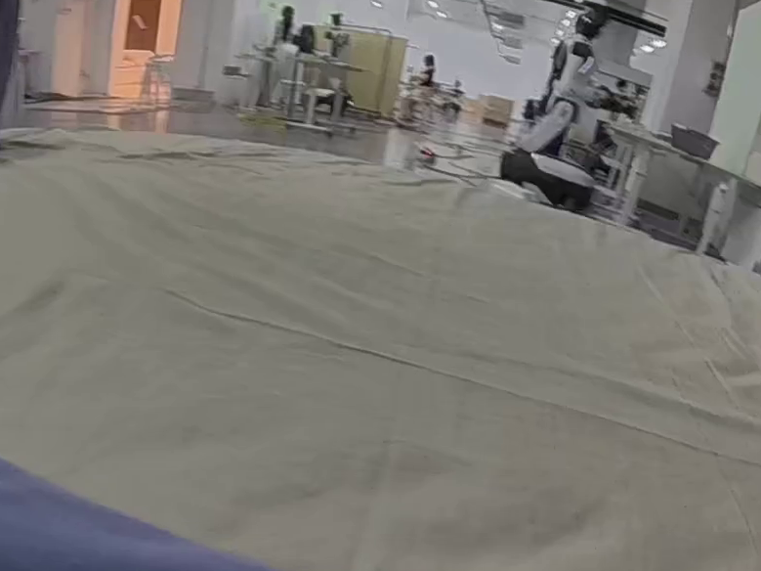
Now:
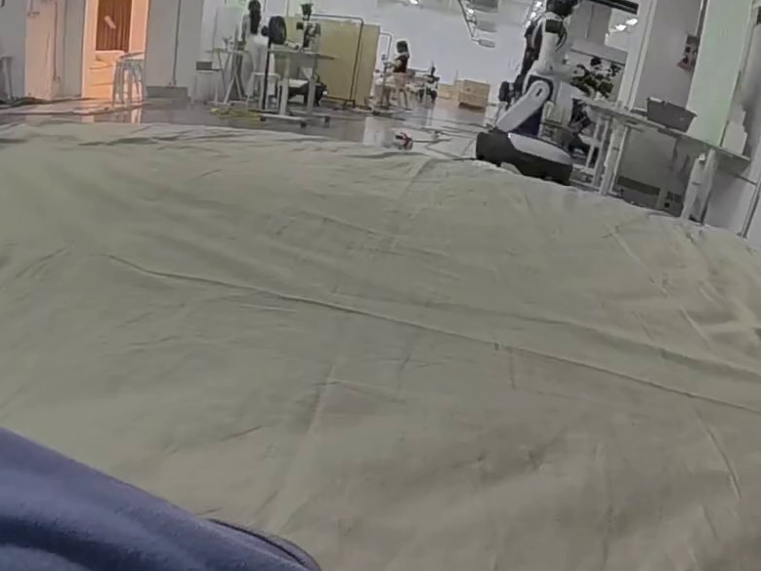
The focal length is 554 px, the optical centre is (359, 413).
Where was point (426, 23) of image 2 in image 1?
[453, 38]
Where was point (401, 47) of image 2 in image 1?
[428, 60]
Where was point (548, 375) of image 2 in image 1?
[589, 435]
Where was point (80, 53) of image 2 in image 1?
[109, 52]
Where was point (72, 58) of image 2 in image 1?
[101, 56]
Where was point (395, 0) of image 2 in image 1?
[423, 13]
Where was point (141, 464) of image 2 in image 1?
[225, 521]
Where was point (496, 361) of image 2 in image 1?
[542, 419]
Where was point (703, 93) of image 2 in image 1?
[728, 121]
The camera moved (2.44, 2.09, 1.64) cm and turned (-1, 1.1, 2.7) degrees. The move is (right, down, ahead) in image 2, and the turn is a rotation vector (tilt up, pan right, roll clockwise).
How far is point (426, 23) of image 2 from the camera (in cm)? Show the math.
Same point in image 1: (453, 38)
Lens distortion: too large to triangulate
Estimated depth ≈ 573.0 cm
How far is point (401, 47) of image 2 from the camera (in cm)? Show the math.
Same point in image 1: (428, 60)
Lens distortion: too large to triangulate
Estimated depth ≈ 572.0 cm
